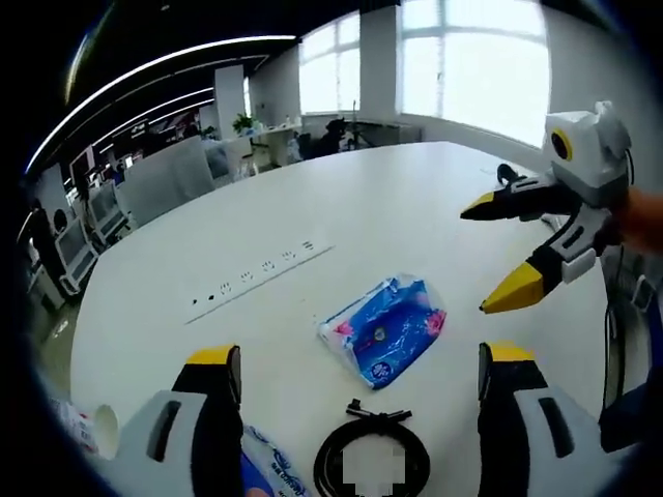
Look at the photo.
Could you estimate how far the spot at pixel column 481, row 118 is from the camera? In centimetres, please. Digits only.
156.3
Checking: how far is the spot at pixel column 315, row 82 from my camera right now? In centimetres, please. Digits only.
293.0
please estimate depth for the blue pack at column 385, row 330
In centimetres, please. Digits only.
24.2
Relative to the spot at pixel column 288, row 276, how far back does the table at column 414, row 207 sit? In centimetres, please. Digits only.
18.1
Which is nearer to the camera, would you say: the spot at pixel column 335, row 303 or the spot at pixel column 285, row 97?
spot at pixel column 335, row 303
